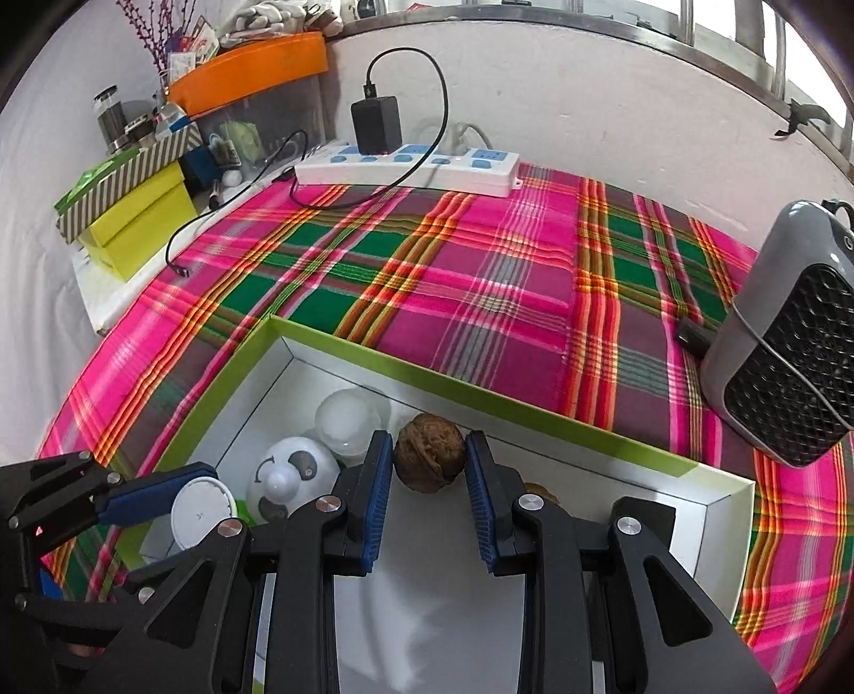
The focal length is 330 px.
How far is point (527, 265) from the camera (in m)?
0.212
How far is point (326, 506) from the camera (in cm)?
7.6
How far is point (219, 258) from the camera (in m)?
0.257
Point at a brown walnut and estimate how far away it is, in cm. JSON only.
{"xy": [429, 457], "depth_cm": 11.0}
